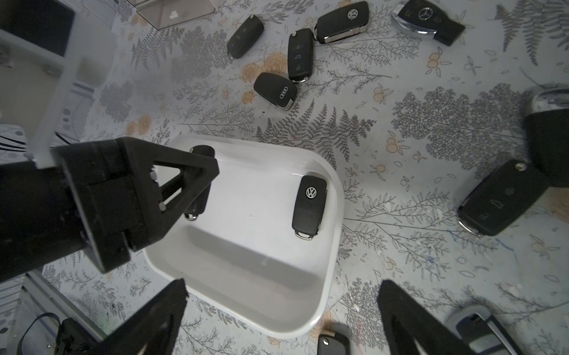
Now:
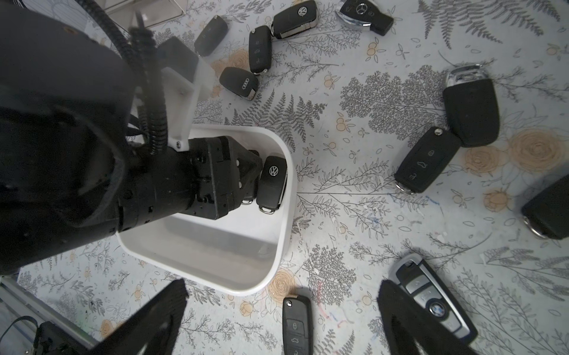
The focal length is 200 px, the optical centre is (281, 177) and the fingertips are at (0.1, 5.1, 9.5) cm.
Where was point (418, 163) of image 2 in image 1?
[492, 202]
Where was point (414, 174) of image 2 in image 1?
[485, 214]
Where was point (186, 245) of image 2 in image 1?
[211, 262]
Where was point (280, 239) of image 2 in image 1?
[328, 276]
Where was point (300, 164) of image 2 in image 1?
[342, 186]
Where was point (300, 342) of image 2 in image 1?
out of view
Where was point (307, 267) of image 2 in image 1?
[345, 302]
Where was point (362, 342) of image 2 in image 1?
out of view
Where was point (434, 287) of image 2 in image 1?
[507, 351]
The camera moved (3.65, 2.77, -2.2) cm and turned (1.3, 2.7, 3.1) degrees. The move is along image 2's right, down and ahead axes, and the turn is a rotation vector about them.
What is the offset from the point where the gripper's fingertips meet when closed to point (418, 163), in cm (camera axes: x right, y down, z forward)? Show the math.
In image 1: (492, 202)
Lens distortion: small
Without the rotation = (492, 202) rotated by (-1.3, -2.7, -3.1) degrees = (475, 195)
Parallax in x = 475 - 418 = 57 px
Pixels from centre = 475 - 281 = 194 px
Depth = (focal length · move right - pixels from centre · move ahead) / parallax = (200 · 3.65 - 194 · (-2.2)) / 57 = (730 - (-426.8)) / 57 = 1156.8 / 57 = 20.3 cm
Right of the camera = (x - centre x) · depth / focal length = (418 - 281) · 20.3 / 200 = 13.9 cm
Down from the camera = (y - centre y) · depth / focal length = (163 - 177) · 20.3 / 200 = -1.4 cm
From the fingertips = (right, down, depth) - fingertips = (13.9, -1.4, 20.3) - (0.1, 5.1, 9.5) = (13.8, -6.5, 10.8) cm
If I closed now, would that point be between the fingertips? no
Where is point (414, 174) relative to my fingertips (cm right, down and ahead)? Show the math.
In image 1: (485, 214)
Lens distortion: small
Without the rotation = (485, 214) rotated by (-1.3, -2.7, -3.1) degrees = (469, 207)
Parallax in x = 469 - 414 = 55 px
Pixels from centre = 469 - 281 = 188 px
Depth = (focal length · move right - pixels from centre · move ahead) / parallax = (200 · 3.65 - 188 · (-2.2)) / 55 = (730 - (-413.6)) / 55 = 1143.6 / 55 = 20.8 cm
Right of the camera = (x - centre x) · depth / focal length = (414 - 281) · 20.8 / 200 = 13.8 cm
Down from the camera = (y - centre y) · depth / focal length = (174 - 177) · 20.8 / 200 = -0.3 cm
From the fingertips = (right, down, depth) - fingertips = (13.8, -0.3, 20.8) - (0.1, 5.1, 9.5) = (13.7, -5.4, 11.3) cm
If I closed now, would that point be between the fingertips? no
